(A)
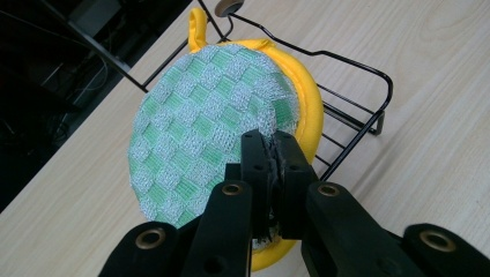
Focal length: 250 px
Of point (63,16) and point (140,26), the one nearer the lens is point (63,16).
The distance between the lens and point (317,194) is 0.070 m.
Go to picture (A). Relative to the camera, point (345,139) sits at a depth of 0.221 m.
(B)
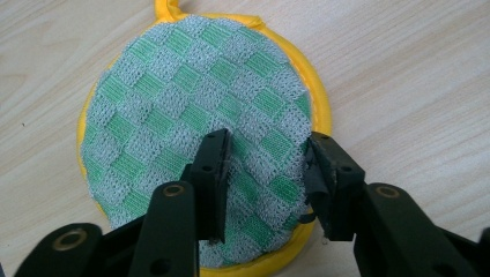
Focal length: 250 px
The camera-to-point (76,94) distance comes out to 0.147 m.
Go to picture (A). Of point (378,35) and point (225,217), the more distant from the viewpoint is point (378,35).
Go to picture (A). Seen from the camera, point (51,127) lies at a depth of 1.624 m.
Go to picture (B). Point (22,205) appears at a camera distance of 0.147 m.
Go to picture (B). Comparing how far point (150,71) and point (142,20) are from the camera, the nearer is point (150,71).
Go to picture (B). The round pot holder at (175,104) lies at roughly 0.113 m from the camera.
